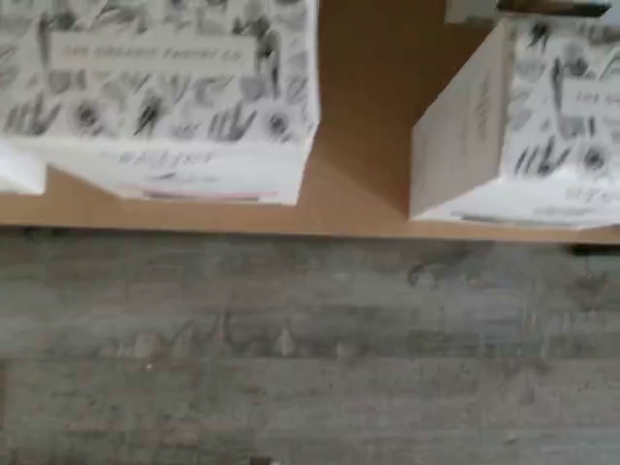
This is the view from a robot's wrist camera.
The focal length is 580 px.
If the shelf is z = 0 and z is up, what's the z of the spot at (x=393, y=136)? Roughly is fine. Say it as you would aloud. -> Zero millimetres.
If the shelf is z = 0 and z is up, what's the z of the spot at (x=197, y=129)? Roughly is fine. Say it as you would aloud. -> One hundred eighty-three millimetres.
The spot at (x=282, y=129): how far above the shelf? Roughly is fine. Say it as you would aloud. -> One hundred eighty-three millimetres.
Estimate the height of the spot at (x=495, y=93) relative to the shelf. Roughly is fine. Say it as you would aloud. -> One hundred seventy-four millimetres.
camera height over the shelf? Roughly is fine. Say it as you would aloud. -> Four hundred six millimetres.
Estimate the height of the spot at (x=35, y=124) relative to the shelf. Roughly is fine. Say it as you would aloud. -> One hundred eighty-two millimetres.
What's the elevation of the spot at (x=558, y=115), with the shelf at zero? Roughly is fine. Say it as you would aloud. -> One hundred eighty-seven millimetres.
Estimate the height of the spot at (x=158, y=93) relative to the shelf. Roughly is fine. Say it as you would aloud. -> One hundred eighty-four millimetres.
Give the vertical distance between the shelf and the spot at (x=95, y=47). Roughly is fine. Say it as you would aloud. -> One hundred eighty-three millimetres.
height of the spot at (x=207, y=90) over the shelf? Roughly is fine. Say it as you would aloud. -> One hundred eighty-four millimetres.
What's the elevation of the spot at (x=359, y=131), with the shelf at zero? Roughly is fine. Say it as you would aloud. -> Zero millimetres.
